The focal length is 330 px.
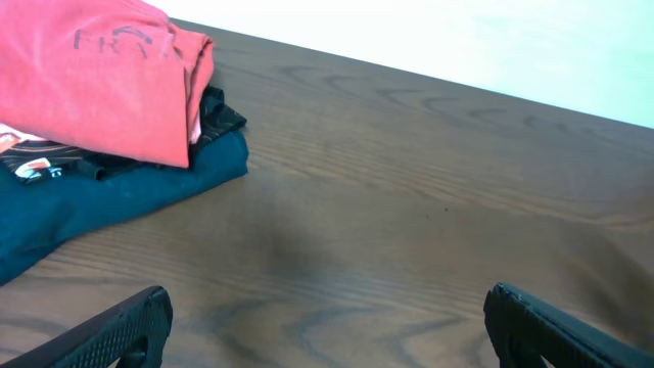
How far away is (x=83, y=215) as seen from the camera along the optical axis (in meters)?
0.330

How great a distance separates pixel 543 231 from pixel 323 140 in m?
0.383

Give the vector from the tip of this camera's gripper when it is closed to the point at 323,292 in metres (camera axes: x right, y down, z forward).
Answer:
(-0.007, 0.094, 0.296)

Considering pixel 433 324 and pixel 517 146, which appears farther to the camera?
pixel 517 146

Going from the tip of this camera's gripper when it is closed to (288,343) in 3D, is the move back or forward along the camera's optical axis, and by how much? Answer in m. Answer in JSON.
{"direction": "forward", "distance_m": 0.255}

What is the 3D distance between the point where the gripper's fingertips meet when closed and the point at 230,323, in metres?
0.297

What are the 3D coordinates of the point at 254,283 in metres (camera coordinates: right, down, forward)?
(-0.086, 0.113, 0.381)

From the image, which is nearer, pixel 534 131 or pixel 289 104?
pixel 289 104

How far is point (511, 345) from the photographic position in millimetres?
84

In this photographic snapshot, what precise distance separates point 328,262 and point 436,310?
14.6 centimetres

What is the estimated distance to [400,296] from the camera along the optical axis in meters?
0.410

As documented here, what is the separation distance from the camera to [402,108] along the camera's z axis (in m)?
0.642

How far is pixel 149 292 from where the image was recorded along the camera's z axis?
0.086 metres

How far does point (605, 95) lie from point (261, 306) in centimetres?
87.2

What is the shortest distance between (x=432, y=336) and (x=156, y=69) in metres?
0.420

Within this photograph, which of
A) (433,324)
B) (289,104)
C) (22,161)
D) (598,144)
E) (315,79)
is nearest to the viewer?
(22,161)

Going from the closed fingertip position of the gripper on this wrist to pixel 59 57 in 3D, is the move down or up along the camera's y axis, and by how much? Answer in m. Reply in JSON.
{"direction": "up", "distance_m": 0.146}

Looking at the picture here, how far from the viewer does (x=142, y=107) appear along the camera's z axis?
31.7 cm

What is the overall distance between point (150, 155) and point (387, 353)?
0.329 metres

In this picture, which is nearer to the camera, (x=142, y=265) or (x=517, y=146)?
(x=142, y=265)

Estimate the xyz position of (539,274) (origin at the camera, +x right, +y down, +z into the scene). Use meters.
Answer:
(0.302, 0.129, 0.476)

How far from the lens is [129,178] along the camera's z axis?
351mm

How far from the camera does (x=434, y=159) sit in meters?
0.575

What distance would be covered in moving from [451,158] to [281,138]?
297 millimetres

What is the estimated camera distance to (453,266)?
1.488 feet

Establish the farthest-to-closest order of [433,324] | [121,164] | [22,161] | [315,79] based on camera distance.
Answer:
[315,79] → [433,324] → [121,164] → [22,161]

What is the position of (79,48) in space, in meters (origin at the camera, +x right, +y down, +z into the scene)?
(-0.228, -0.124, 0.298)
